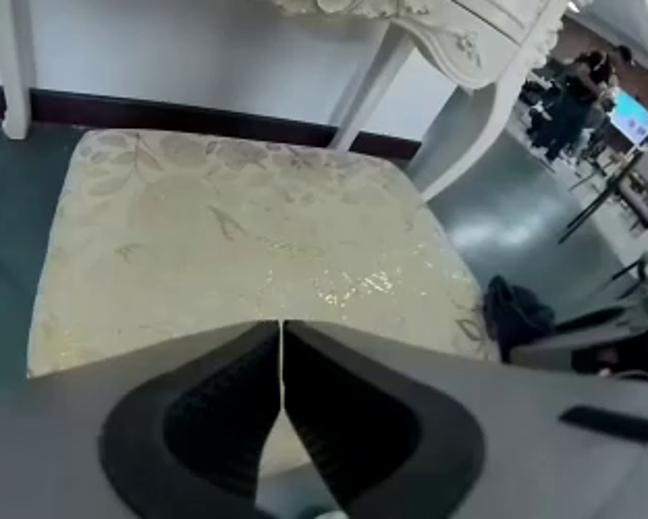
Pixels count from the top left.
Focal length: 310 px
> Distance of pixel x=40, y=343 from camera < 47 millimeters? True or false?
false
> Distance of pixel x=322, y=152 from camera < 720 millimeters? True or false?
true
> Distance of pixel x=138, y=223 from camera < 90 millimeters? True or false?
false
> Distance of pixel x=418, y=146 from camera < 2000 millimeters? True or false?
true
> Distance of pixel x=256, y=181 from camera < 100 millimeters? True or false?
false
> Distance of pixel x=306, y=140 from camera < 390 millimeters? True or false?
false
